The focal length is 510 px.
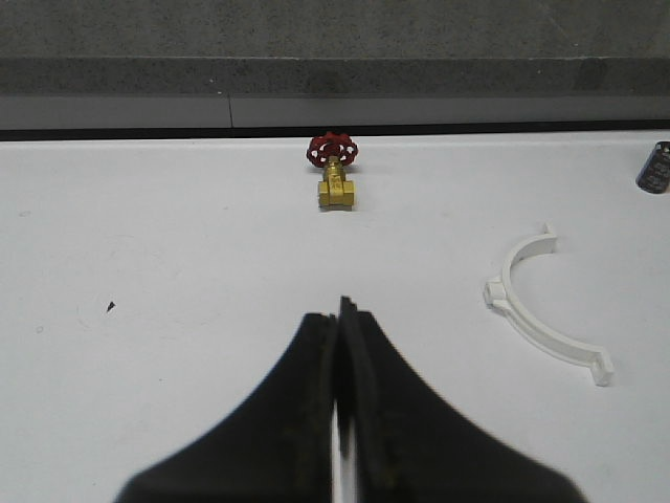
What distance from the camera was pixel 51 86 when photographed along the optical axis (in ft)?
1.690

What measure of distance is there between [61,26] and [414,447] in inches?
23.93

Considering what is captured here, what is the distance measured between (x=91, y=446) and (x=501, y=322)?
30.6cm

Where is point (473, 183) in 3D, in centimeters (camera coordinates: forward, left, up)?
(52.9, -14.2, 4.6)

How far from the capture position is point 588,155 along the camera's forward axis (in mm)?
564

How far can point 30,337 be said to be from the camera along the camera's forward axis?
38.7 centimetres

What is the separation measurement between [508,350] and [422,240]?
126 millimetres

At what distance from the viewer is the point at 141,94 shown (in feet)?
1.739

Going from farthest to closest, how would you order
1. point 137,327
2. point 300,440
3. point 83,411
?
1. point 137,327
2. point 83,411
3. point 300,440

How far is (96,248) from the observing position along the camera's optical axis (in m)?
0.452

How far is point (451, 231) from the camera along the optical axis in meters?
0.481

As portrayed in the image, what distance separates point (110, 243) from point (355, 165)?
0.829 ft

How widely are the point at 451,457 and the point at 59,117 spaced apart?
0.600 meters

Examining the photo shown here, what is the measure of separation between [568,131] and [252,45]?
37.1 cm

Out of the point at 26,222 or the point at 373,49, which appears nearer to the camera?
the point at 26,222

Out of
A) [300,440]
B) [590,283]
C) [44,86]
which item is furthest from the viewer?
[44,86]

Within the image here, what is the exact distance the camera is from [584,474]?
32.5 cm

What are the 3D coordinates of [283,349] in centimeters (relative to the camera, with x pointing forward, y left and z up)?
(38.7, 4.0, -9.1)

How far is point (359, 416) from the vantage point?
78mm

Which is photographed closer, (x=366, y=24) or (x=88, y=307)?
(x=88, y=307)

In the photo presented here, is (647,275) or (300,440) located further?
(647,275)

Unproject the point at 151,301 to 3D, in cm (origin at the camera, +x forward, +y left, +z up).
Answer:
(41.3, 14.8, -5.8)

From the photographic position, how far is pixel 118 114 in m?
0.559
